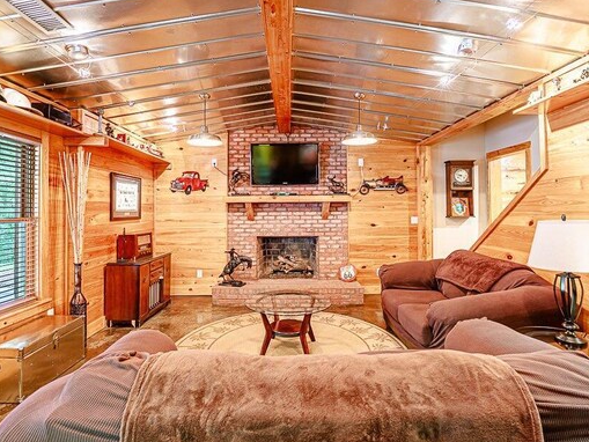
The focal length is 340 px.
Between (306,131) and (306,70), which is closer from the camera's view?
(306,70)

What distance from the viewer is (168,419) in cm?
75

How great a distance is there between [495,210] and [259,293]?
12.1 feet

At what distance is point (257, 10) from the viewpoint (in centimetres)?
225

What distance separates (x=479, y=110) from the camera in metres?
3.80

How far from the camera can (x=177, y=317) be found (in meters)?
4.21

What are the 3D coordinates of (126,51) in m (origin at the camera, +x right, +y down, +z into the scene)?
(-1.28, -1.29, 2.46)

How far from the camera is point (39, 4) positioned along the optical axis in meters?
1.78

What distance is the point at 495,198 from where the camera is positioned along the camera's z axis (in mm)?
5195

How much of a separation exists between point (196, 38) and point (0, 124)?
5.41 feet

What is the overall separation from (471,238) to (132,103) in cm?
509

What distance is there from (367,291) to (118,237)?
373 cm

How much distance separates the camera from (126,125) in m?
4.22

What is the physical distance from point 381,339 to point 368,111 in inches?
108

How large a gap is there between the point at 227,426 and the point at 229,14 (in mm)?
2389

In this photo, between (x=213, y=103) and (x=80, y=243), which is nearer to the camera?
(x=80, y=243)

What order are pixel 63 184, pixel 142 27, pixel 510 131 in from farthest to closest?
pixel 510 131
pixel 63 184
pixel 142 27

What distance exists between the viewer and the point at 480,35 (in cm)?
237

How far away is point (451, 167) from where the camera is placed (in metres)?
5.29

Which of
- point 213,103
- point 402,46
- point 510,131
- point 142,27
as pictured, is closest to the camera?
point 142,27

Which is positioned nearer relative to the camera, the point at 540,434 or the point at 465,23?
the point at 540,434

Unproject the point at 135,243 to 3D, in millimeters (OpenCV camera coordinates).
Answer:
(-2021, 285, 4176)

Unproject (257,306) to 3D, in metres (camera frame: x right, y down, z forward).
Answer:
(-0.37, 0.83, 3.30)
